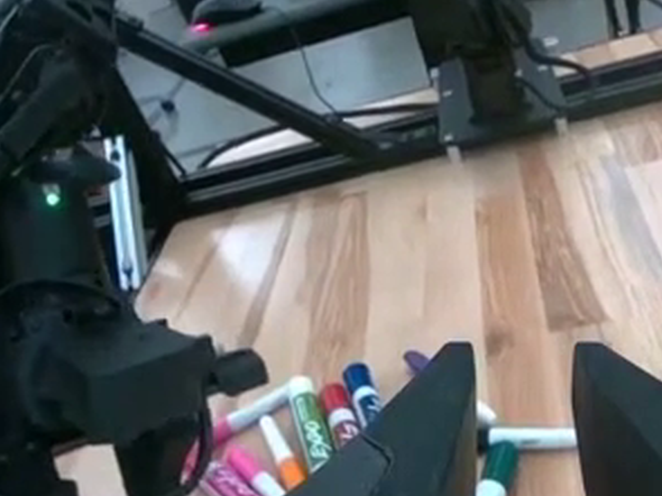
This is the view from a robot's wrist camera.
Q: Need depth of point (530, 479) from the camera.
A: Roughly 38.0 centimeters.
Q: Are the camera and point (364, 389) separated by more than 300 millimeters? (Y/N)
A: Y.
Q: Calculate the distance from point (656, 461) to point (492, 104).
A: Roughly 66.2 centimeters.
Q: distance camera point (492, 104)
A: Roughly 69.6 centimeters.
